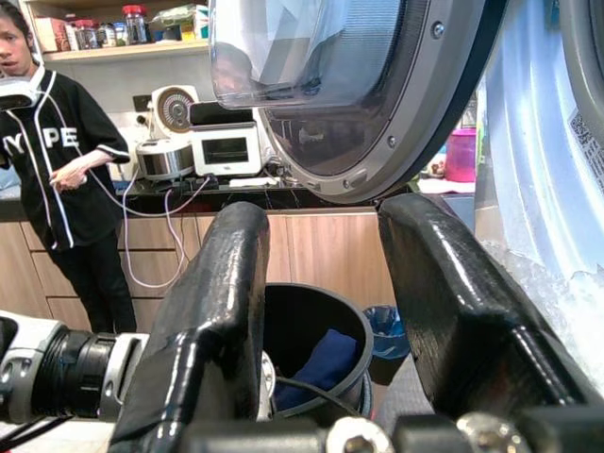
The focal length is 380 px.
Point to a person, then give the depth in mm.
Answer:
[57,160], 1158 mm

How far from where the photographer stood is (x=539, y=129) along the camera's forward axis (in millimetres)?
229

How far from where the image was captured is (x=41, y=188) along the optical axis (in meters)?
1.18

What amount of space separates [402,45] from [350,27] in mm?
42

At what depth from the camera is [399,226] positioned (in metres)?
0.08

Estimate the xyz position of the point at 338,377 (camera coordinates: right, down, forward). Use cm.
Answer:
(4.9, 18.0, 42.0)

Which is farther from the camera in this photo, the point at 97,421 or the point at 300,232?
the point at 300,232

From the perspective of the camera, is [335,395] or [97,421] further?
[335,395]

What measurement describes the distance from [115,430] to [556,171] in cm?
24.5

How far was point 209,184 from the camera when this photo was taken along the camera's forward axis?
4.184 feet

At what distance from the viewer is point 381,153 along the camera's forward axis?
33.2 cm

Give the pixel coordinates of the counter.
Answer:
[190, 193]

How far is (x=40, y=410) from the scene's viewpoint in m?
0.24

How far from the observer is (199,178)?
129.0cm

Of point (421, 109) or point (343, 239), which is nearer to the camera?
point (421, 109)

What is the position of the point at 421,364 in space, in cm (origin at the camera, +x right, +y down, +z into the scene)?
(2.7, 3.1, 7.8)

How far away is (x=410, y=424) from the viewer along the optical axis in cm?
5.5

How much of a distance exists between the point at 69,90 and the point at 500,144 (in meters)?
1.26

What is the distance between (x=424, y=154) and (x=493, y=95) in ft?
0.21
